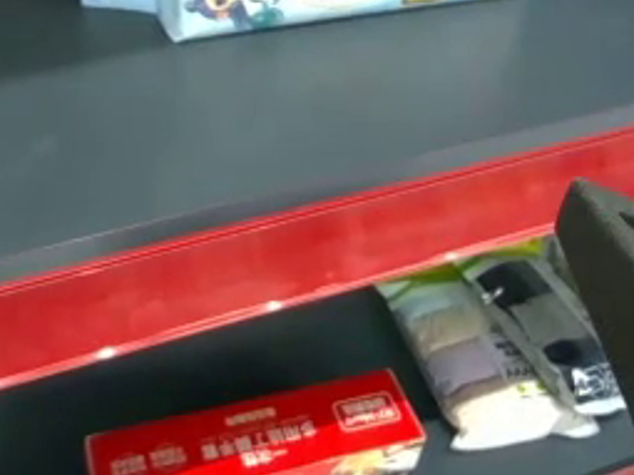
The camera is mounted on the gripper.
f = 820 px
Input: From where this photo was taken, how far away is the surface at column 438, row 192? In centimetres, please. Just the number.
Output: 35.4
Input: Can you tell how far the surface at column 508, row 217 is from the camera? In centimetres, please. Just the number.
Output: 37.4
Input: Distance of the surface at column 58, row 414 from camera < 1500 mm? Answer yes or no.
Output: yes
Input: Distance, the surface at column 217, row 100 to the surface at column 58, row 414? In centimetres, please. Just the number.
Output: 46.7
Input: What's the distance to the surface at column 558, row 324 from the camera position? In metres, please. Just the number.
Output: 0.782
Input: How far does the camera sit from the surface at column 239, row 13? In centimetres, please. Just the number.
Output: 40.9
